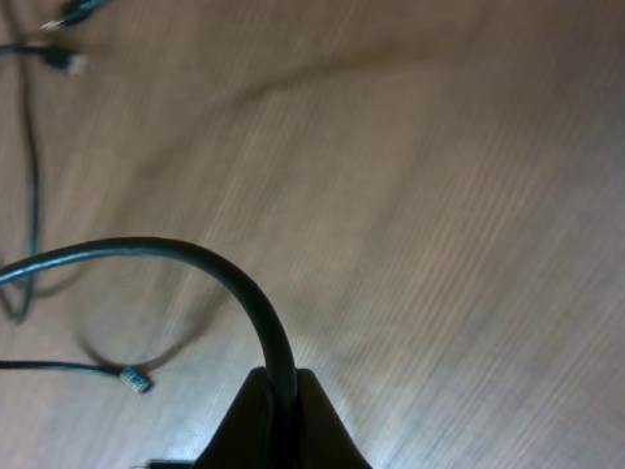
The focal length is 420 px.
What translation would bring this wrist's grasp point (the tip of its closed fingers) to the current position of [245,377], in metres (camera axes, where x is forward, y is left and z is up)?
(0.130, 0.029, -0.042)

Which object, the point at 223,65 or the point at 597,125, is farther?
the point at 223,65

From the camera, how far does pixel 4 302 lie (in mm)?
295

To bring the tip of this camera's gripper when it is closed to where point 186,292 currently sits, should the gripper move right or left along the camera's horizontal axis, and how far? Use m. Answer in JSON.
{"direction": "left", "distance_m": 0.065}

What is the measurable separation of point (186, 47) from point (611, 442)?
26.8 cm

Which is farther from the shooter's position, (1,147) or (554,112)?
(1,147)

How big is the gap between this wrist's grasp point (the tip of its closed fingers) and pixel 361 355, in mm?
113

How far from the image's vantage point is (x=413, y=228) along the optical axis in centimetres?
19.1

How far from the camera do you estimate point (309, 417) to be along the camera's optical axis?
0.226 ft

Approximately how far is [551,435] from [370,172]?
131 mm

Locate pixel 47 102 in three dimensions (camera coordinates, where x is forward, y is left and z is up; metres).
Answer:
(0.272, 0.179, 0.089)

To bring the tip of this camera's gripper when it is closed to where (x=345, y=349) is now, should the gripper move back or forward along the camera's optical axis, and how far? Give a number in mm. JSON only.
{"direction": "forward", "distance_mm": 109}

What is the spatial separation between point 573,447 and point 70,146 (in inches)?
12.23

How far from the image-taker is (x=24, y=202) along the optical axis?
0.928 ft

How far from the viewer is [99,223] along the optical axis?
259mm

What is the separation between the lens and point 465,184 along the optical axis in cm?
18.3

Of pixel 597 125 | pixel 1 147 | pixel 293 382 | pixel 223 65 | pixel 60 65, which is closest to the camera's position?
pixel 293 382

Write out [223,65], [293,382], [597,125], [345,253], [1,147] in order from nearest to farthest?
1. [293,382]
2. [597,125]
3. [345,253]
4. [223,65]
5. [1,147]

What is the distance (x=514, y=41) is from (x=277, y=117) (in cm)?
10.8

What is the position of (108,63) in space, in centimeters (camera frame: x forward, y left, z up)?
(25.2, 12.6, 10.6)

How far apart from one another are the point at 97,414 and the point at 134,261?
0.354ft

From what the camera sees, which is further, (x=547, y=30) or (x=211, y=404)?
(x=211, y=404)

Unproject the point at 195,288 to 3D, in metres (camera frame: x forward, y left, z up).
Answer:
(0.233, 0.066, -0.030)

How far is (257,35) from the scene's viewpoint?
216 mm

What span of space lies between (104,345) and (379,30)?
24.0 centimetres

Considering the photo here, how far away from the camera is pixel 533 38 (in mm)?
173

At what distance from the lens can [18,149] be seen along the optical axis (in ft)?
0.930
